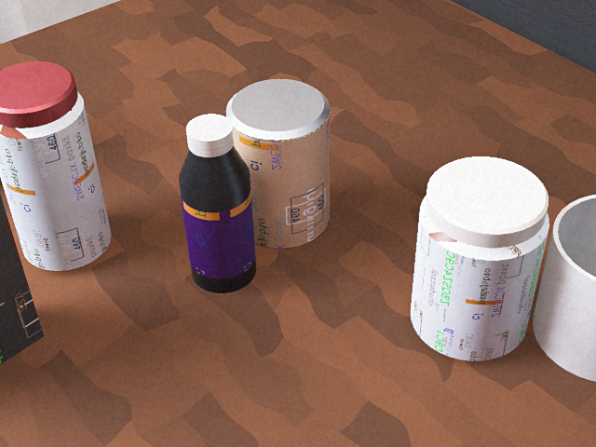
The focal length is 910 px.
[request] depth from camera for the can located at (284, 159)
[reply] 24.9 inches.
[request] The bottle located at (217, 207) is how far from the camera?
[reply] 23.9 inches.
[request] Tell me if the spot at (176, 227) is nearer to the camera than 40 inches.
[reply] Yes.
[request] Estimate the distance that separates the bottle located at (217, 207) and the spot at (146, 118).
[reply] 9.9 inches.
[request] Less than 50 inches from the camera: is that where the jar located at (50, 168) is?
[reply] Yes.
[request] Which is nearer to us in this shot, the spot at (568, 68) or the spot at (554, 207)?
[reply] The spot at (554, 207).
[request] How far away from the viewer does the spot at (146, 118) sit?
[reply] 32.5 inches.
